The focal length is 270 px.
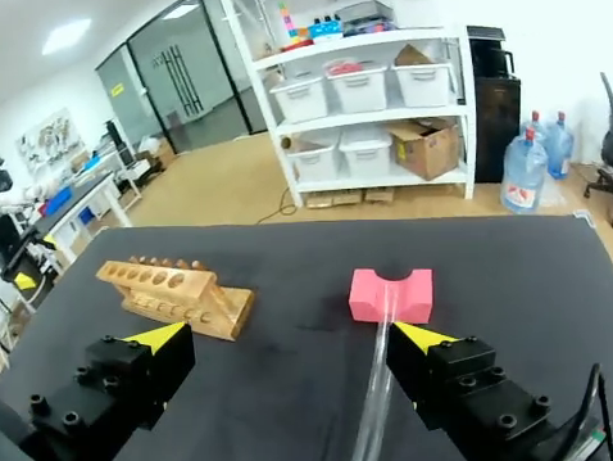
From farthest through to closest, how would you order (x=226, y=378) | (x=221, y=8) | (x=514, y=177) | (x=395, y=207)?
(x=221, y=8), (x=395, y=207), (x=514, y=177), (x=226, y=378)

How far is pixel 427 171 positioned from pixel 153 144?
3.712 m

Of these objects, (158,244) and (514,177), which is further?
(514,177)

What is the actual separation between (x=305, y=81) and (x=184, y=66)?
2.799 m

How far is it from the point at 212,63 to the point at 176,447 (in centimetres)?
380.5

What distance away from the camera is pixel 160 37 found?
266.9cm

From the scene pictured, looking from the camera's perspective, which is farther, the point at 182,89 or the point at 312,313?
the point at 182,89

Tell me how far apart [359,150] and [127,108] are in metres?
4.278

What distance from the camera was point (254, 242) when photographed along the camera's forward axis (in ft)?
1.395

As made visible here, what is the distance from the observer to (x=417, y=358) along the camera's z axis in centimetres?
7.7

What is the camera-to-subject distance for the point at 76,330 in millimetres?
356

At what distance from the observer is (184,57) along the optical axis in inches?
112.84

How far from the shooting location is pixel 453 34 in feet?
2.883

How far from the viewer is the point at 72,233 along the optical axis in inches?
114.23

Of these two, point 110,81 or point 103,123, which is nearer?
point 110,81

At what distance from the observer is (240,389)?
0.239 m

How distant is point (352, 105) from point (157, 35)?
11.191 feet

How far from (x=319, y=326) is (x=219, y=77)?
3674 mm

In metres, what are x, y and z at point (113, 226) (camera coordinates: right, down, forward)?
(-2.373, -0.048, 2.733)

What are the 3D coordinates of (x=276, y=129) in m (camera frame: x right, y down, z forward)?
(-0.174, -0.594, 1.506)

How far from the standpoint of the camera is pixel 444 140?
1301 mm

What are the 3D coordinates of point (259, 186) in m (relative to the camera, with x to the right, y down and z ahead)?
(-0.399, -0.373, 2.277)

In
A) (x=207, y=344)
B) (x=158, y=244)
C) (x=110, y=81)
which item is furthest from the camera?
(x=110, y=81)
